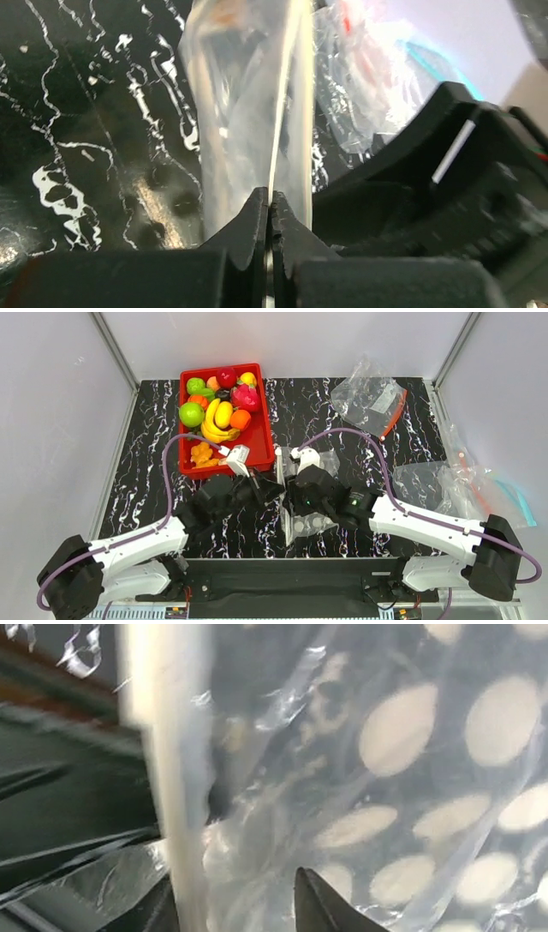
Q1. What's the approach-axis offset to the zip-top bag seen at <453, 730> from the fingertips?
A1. 11.7 cm.

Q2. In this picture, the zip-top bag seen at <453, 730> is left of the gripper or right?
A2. Right.

